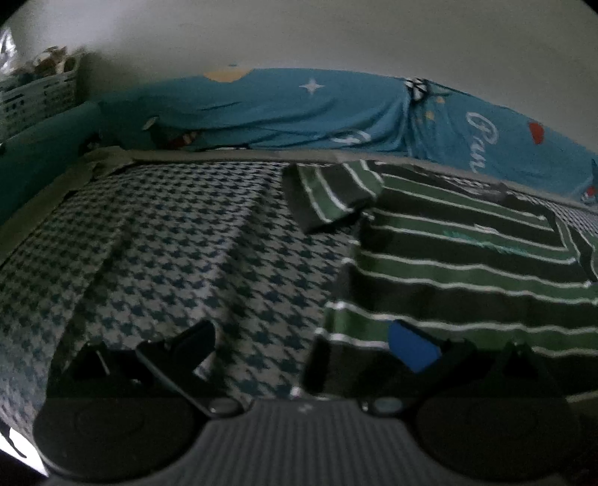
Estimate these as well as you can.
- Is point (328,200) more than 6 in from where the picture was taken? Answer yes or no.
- yes
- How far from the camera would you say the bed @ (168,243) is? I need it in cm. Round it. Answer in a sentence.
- The depth of the bed @ (168,243) is 30 cm.
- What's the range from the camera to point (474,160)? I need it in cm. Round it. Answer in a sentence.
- Along the camera's viewing axis, point (474,160) is 47 cm out.
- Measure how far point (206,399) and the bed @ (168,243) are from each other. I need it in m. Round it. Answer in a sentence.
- The distance of point (206,399) from the bed @ (168,243) is about 0.28 m.
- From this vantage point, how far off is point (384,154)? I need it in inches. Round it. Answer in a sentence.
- Point (384,154) has a depth from the camera of 19 in.
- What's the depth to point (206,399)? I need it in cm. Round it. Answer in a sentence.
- The distance from the camera to point (206,399) is 6 cm.
